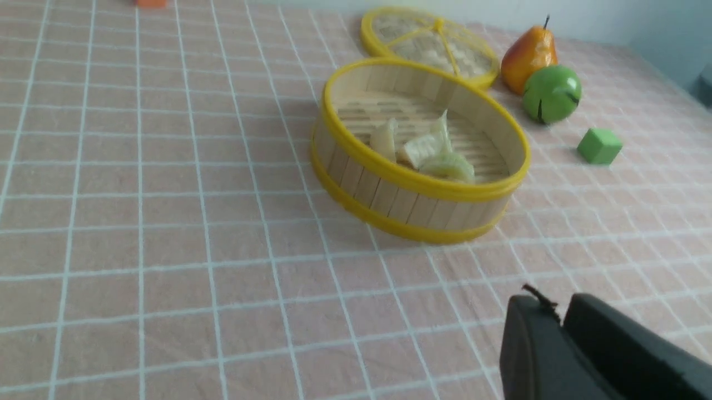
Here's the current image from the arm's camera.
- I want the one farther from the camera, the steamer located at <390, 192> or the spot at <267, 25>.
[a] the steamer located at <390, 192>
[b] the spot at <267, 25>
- b
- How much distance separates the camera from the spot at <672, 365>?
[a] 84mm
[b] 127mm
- a
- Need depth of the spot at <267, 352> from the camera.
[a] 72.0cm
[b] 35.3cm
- b
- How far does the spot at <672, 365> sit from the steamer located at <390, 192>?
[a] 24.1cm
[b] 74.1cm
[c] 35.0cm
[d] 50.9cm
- c
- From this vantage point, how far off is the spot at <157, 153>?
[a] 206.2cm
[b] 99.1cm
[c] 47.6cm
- c
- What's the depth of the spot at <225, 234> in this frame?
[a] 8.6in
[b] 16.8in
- b
